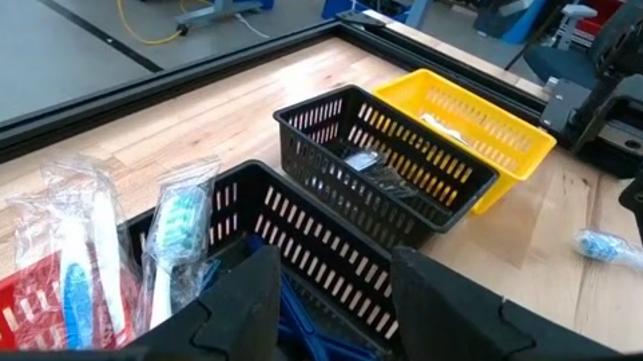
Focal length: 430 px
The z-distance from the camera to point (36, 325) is 172 millimeters.
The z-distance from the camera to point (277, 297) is 99 millimeters.
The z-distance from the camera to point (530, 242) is 383 millimeters.
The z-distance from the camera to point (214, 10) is 2733 millimeters.
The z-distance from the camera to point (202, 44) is 2446 millimeters.
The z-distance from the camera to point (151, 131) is 365 millimeters.
